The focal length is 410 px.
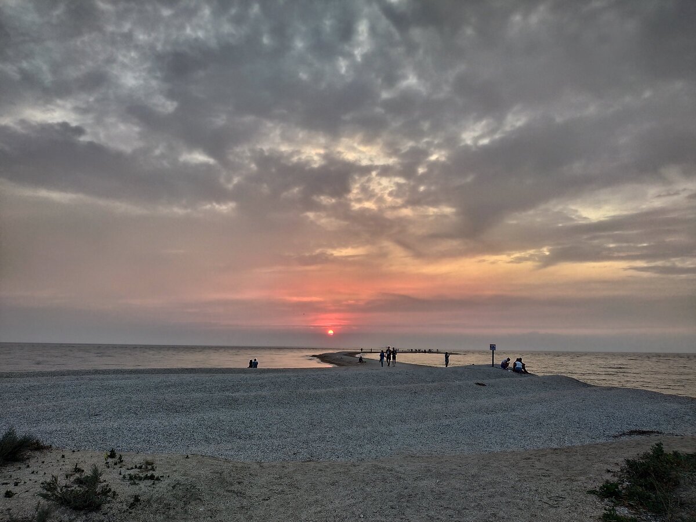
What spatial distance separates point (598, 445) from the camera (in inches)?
639

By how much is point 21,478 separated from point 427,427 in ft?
52.2

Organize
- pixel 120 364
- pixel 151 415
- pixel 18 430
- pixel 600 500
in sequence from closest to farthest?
pixel 600 500 → pixel 18 430 → pixel 151 415 → pixel 120 364

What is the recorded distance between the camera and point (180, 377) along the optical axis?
115 ft

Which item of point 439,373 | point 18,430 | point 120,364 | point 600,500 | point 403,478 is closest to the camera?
point 600,500

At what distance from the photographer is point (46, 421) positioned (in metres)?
19.6

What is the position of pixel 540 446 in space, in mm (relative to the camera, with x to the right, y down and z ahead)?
(7797, 7515, 16703)

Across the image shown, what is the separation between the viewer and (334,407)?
24.9 meters

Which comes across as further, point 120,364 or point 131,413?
point 120,364

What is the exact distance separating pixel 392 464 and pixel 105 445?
11.1 m

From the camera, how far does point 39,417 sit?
20422 mm

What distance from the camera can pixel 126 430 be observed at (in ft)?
59.7

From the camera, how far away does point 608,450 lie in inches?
589

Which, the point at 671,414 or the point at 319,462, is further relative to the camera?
the point at 671,414

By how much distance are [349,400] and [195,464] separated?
51.1 ft

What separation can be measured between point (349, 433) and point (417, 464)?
228 inches

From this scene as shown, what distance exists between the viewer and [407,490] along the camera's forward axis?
11148 millimetres

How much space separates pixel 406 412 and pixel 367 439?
664 centimetres

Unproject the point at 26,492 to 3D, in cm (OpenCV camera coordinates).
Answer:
(-729, 525, 936)

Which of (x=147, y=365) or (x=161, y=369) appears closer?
(x=161, y=369)

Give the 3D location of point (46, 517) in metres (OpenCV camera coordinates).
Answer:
(-5.94, 5.04, 8.11)

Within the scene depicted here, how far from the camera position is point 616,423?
21781 millimetres

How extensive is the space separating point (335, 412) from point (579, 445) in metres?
12.2
